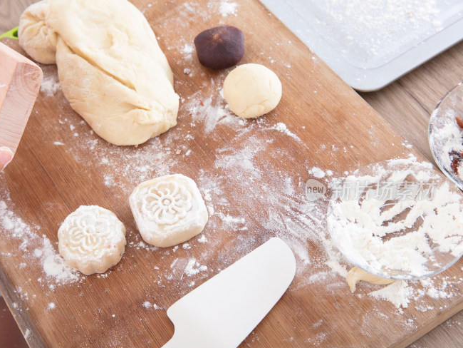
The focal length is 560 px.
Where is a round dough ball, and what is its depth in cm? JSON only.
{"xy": [92, 239], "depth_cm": 44.0}
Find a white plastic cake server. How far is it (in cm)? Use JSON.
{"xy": [223, 309], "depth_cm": 41.9}
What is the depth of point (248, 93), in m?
0.479
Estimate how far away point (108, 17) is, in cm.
49.6
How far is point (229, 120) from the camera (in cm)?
50.1
